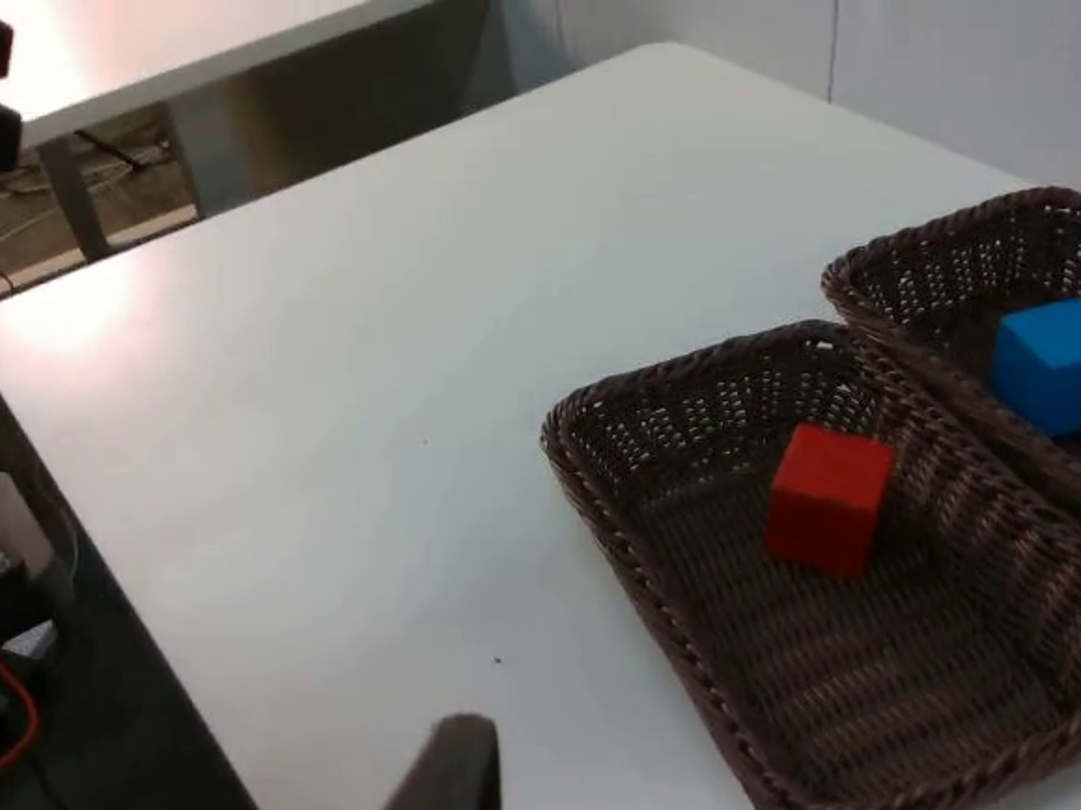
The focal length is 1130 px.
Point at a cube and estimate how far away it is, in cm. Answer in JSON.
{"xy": [1063, 364], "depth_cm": 58.5}
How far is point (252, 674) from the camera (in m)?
0.57
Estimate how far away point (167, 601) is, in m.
0.62
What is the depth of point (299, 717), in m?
0.55
